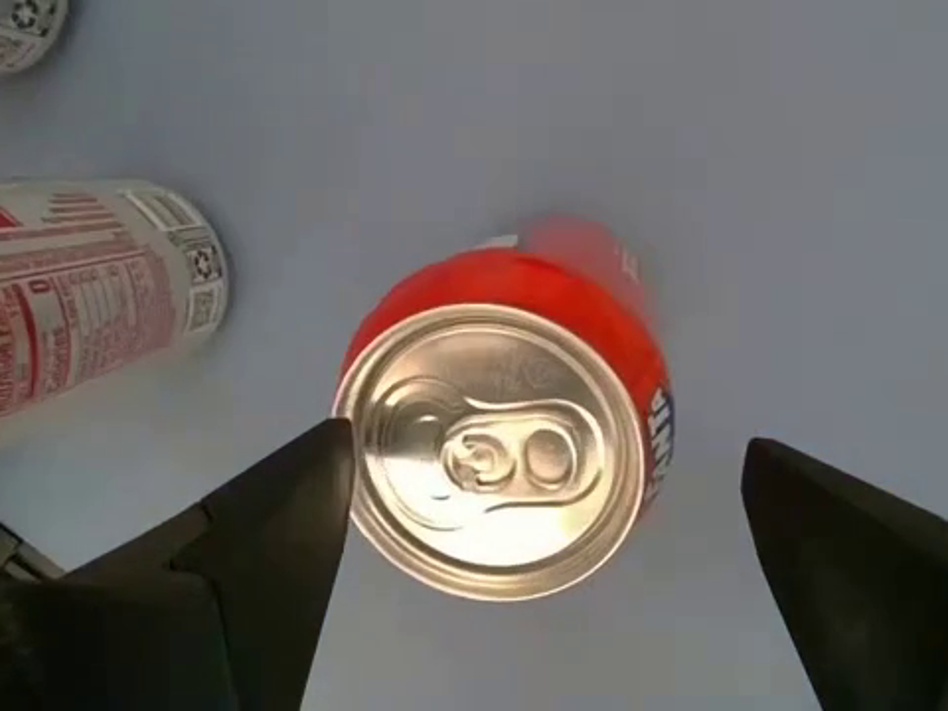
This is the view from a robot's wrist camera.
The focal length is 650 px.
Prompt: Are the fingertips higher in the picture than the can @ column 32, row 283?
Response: no

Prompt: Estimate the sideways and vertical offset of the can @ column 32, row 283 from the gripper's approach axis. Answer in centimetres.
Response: left by 11.7 centimetres and up by 2.0 centimetres

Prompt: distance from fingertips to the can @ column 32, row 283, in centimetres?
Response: 12.9 centimetres

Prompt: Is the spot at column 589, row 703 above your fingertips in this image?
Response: no

